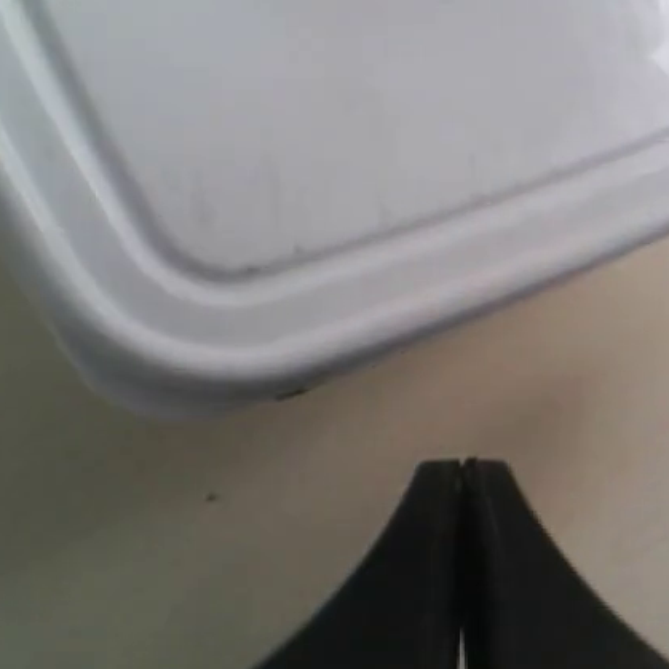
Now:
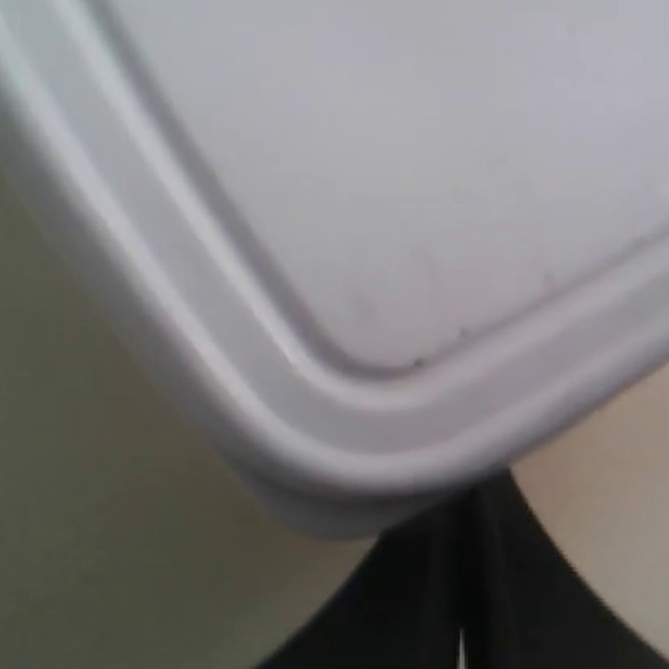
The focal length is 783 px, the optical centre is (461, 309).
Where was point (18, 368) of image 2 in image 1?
out of view
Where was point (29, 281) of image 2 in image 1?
out of view
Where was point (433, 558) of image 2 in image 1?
on the gripper
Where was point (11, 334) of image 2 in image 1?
out of view
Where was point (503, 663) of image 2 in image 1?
on the gripper
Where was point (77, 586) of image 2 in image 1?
out of view
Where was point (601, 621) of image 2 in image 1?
on the gripper
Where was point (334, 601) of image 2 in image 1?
on the gripper
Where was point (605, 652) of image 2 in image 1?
on the gripper
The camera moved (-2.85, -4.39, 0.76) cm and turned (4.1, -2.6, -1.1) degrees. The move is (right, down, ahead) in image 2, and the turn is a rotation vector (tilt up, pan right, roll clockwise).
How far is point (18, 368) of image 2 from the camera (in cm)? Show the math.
Same point in image 1: out of view, so can't triangulate
Depth ≈ 13.4 cm
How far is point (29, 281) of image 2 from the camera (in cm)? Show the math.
Same point in image 1: out of view, so can't triangulate
Depth ≈ 13.5 cm
